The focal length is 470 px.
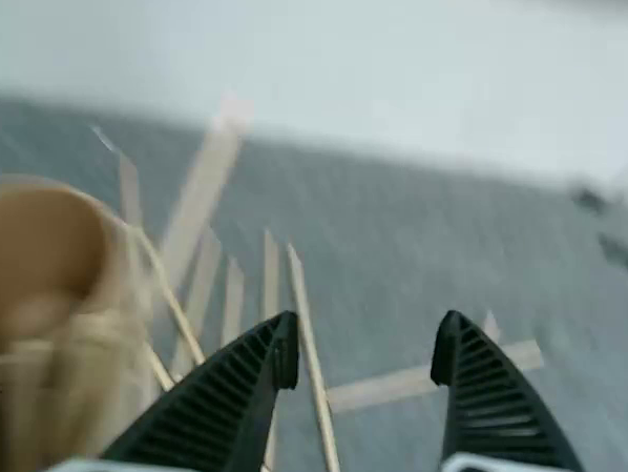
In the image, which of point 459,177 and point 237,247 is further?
point 459,177

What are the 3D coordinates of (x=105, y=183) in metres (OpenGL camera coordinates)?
(-0.180, 0.045, -0.418)

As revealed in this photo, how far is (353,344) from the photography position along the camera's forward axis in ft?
1.196

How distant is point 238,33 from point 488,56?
0.226 metres

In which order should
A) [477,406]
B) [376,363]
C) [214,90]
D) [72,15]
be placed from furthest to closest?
[214,90] → [72,15] → [376,363] → [477,406]

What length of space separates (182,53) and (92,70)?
0.091 metres

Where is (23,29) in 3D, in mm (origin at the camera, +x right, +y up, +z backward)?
(-254, 180, -423)

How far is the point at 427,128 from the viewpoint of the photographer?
49.8 cm

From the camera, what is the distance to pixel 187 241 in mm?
396

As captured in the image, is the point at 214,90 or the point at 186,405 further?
the point at 214,90

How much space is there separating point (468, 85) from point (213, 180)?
260mm

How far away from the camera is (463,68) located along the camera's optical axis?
17.32 inches

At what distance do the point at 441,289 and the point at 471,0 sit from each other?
243 millimetres

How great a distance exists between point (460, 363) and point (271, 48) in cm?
38.7

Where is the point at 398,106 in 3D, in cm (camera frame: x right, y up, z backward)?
(8.6, 13.1, -47.6)

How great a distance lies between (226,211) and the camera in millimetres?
423

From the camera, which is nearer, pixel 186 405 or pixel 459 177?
pixel 186 405

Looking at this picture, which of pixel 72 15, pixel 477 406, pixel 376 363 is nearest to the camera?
pixel 477 406

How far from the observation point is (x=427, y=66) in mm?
439

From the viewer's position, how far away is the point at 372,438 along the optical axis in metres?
0.324

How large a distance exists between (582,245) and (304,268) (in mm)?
294

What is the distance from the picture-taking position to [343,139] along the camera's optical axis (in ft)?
1.663

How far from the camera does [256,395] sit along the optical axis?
9.8 cm
